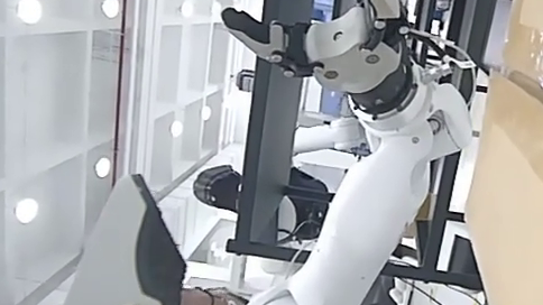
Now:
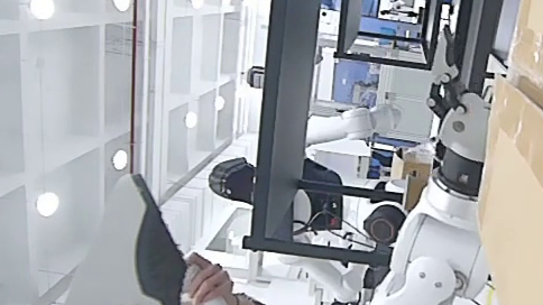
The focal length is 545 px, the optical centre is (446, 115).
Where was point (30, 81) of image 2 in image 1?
[14, 85]
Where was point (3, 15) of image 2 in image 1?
out of view
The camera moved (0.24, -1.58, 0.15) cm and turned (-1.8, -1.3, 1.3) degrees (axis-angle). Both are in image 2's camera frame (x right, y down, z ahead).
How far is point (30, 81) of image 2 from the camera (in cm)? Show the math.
Match in image 1: (14, 85)
Lens distortion: too large to triangulate
Depth by eye ≈ 402.9 cm
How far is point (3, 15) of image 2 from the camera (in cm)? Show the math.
Match in image 1: out of view, so can't triangulate
Depth by eye ≈ 378.3 cm
